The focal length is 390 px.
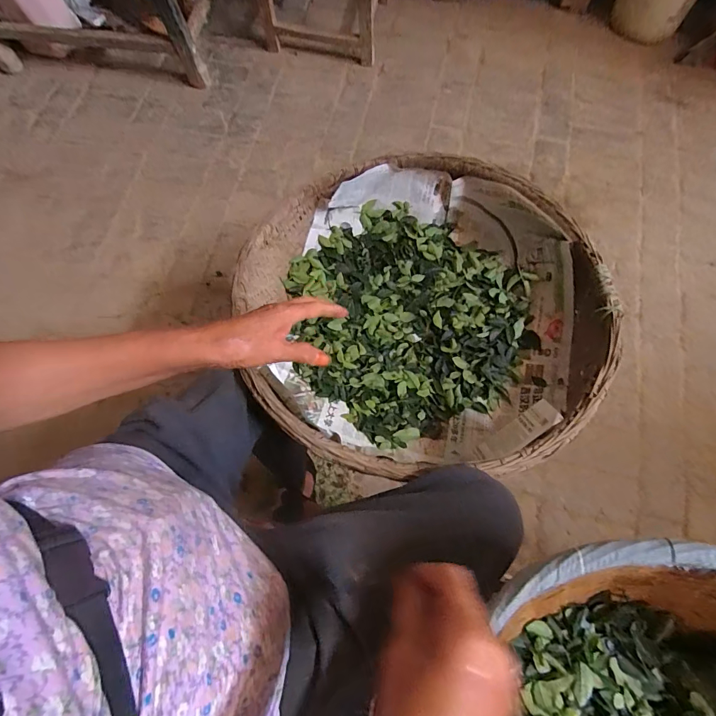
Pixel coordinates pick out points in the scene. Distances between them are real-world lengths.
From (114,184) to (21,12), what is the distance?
570mm

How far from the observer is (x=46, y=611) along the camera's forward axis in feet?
0.717

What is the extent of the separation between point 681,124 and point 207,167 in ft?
5.571

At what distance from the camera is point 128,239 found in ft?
4.436

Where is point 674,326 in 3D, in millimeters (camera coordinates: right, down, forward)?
(965, -94, 1176)

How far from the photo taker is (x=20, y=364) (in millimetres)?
310

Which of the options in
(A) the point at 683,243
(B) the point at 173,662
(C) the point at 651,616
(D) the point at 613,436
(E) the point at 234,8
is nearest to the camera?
(B) the point at 173,662

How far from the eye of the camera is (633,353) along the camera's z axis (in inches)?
45.55

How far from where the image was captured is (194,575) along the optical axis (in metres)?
0.297

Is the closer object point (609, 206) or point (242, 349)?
point (242, 349)

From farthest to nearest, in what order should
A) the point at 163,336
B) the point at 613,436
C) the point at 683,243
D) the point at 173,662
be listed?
the point at 683,243, the point at 613,436, the point at 163,336, the point at 173,662

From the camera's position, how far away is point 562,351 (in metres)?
0.687

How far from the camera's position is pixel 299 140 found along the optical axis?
4.709 ft

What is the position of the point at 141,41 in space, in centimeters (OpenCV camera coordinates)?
(-75.0, -110.1, 141.5)

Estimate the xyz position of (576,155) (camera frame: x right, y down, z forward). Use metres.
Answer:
(0.762, -0.702, 1.363)

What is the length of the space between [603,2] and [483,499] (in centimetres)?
197.2

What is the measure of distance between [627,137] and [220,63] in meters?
1.518

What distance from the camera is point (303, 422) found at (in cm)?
58.6

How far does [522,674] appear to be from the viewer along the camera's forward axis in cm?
36.5

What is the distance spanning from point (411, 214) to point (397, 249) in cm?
8.5

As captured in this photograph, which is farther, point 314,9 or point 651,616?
point 314,9

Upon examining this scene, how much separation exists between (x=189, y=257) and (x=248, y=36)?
91.2cm

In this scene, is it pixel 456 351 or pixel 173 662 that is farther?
pixel 456 351
